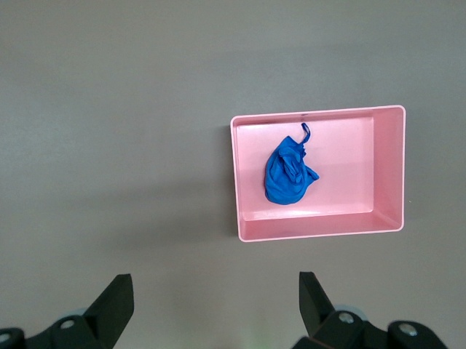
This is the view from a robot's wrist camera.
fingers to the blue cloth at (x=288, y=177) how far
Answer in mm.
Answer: approximately 438 millimetres
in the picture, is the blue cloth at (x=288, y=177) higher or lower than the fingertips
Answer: higher
